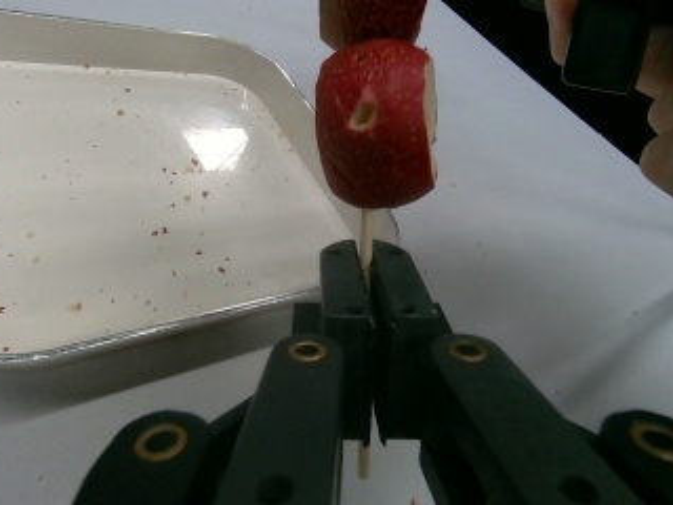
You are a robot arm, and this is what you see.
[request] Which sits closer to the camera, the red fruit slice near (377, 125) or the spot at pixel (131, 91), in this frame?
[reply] The red fruit slice near (377, 125).
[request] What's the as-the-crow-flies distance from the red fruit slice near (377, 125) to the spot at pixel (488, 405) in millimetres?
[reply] ~46 millimeters.
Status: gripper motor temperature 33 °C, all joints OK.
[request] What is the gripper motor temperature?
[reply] 33 °C
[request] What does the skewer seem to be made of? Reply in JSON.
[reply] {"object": "skewer", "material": "wood"}
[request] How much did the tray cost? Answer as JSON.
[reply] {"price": null, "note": "can't tell from the photo"}
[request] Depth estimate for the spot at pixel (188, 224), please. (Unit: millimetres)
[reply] ~154 millimeters.
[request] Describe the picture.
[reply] A dark gripper holds a thin stick with red-skinned pieces on it, beside a pale tray scattered with crumbs on a white surface.
